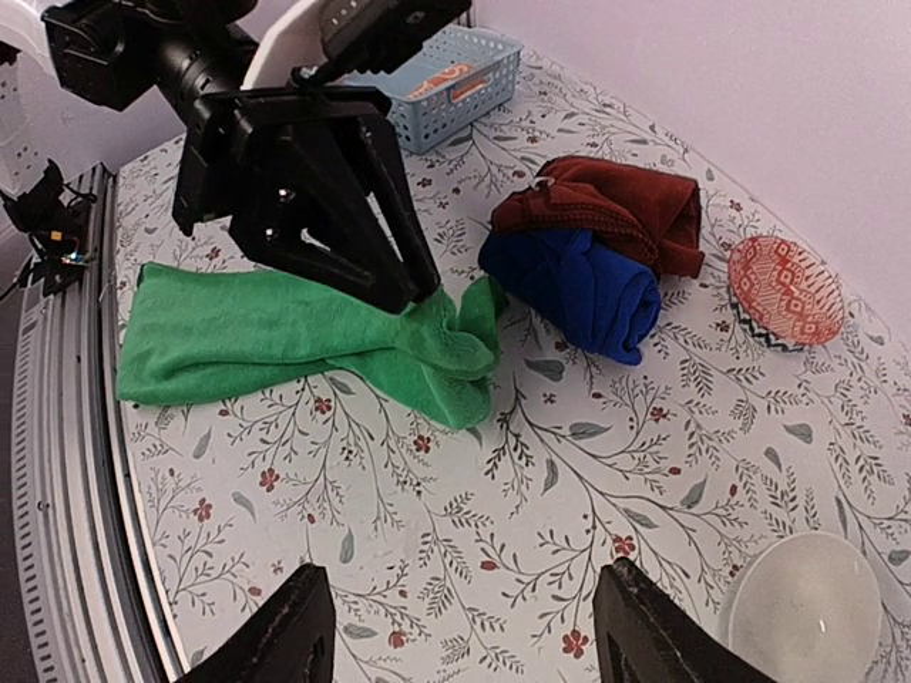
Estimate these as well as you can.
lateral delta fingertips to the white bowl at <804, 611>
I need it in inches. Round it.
Right 9in

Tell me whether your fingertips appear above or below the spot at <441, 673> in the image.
Above

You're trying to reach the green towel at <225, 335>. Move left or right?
Left

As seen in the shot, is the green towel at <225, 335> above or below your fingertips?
Above

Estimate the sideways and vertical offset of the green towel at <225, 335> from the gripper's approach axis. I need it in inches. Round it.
Left 8in, down 3in

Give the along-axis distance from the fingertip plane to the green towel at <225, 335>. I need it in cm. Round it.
29cm

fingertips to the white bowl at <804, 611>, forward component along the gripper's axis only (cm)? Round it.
7cm

